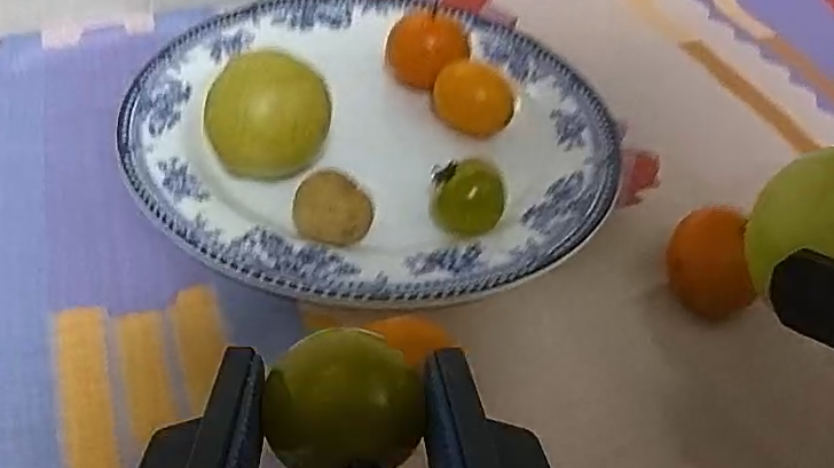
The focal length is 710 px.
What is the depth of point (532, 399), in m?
0.213
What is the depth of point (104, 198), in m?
0.273
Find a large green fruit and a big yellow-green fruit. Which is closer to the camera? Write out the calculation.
Large green fruit: pixel (340, 405), depth ≈ 10.7 cm
Big yellow-green fruit: pixel (265, 106), depth ≈ 25.9 cm
Compare the depths: 10.7 < 25.9
Answer: large green fruit
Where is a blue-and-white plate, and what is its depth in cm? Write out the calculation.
Pixel: (557, 152)
Edge pixels: (119, 149), (619, 149)
Size in pixels = 619 − 119 = 500 px
Real size ≈ 21.2 cm
Depth = focal length × real size ÷ size in pixels = 710 × 21.2 ÷ 500 = 30.1 cm
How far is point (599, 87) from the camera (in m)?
0.355
